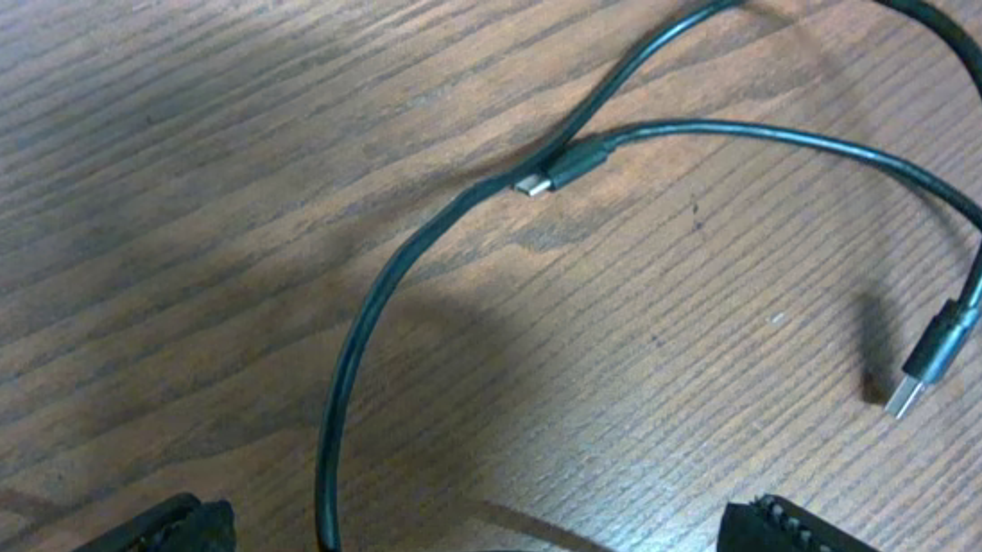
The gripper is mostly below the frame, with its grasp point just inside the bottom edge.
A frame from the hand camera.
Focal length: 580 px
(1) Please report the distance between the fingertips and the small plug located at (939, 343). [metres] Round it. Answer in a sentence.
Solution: The gap between the jaw tips and the small plug located at (939, 343) is about 0.15 meters.
